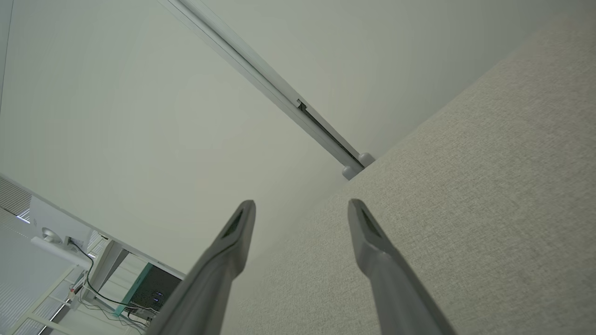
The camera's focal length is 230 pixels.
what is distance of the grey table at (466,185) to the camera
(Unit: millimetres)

I'd estimate 222 millimetres.

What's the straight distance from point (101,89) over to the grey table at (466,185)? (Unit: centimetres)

About 94.3 centimetres.

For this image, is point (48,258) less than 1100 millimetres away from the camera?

nope

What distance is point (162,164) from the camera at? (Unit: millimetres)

It's 809 millimetres away.

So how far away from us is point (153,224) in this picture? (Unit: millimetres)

It's 969 millimetres away.

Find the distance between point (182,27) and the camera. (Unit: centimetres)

Roughly 58.6 centimetres.

